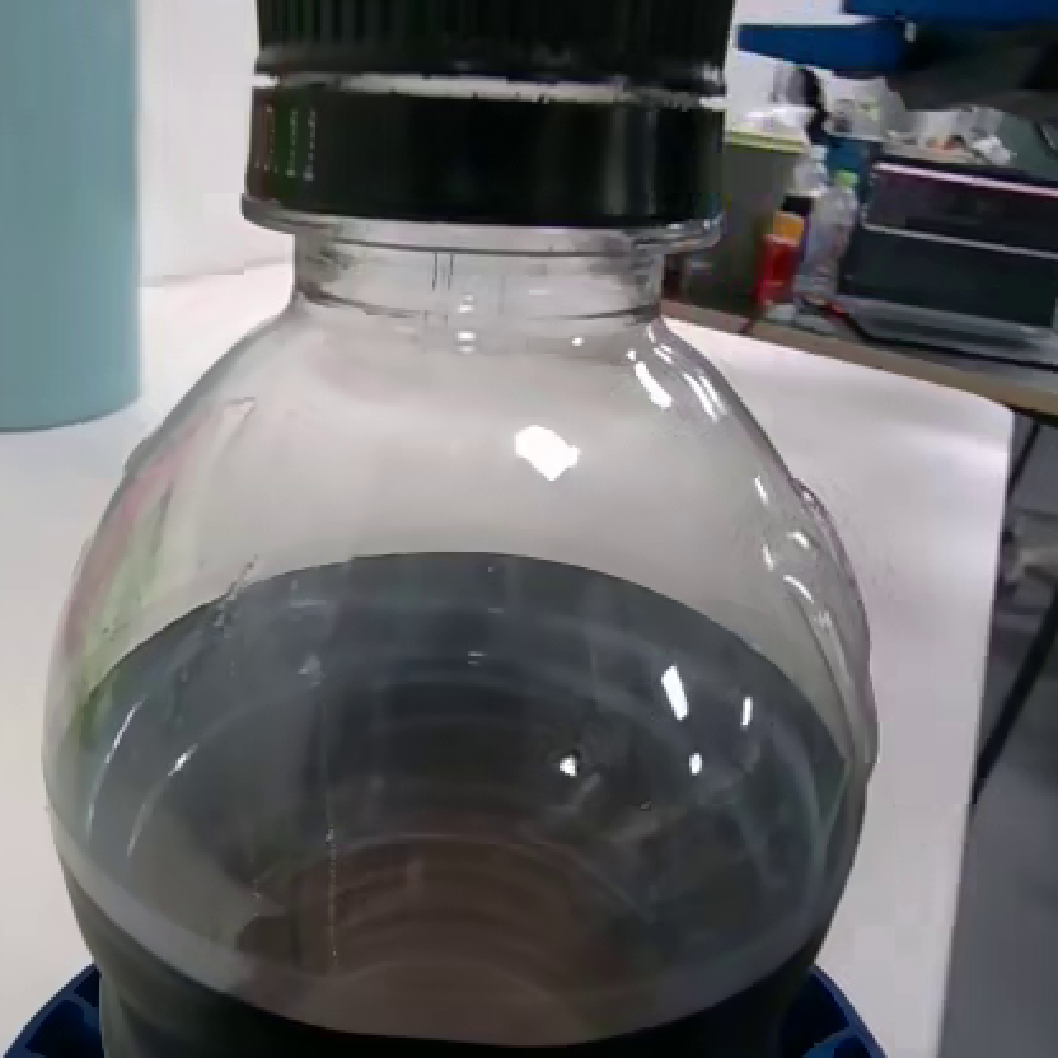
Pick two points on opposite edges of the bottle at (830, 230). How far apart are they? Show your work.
Actual size ≈ 22.3 cm
Endpoints: (810, 302), (847, 173)
Size in pixels = √((847 - 810)² + (302 - 173)²) = 134 px
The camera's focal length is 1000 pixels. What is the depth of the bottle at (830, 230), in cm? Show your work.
Depth = focal length · actual size / size in pixels = 1000 · 22.3 / 134 = 166.4 cm
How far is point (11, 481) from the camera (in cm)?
44.7
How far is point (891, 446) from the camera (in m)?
0.65
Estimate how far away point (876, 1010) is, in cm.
24.2
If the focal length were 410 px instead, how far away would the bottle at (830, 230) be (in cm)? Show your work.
Depth = focal length · actual size / size in pixels = 410 · 22.3 / 134 = 68.2 cm
